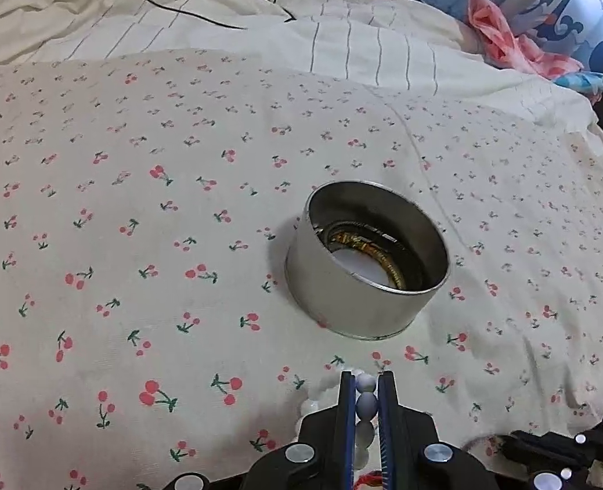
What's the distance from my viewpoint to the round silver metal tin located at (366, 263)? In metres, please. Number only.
0.256

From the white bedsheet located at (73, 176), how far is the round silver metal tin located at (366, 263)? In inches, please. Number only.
9.0

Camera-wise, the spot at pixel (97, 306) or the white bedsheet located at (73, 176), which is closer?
spot at pixel (97, 306)

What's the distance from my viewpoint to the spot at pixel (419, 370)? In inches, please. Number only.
8.1

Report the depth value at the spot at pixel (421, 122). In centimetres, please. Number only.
40.7

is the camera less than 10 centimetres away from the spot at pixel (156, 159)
no

